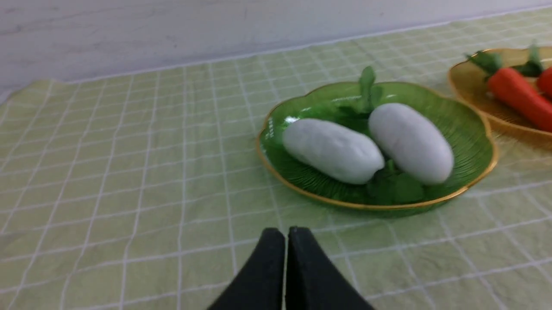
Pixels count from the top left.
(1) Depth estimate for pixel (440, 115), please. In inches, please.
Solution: 18.4 in, roughly.
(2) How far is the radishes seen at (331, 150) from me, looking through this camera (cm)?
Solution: Roughly 39.4 cm.
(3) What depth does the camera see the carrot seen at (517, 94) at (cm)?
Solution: The depth is 47.9 cm.
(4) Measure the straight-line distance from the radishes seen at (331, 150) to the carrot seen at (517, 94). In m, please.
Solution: About 0.263 m, straight-line.
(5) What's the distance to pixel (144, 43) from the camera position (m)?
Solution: Looks like 0.722 m.
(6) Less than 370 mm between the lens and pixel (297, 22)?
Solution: No
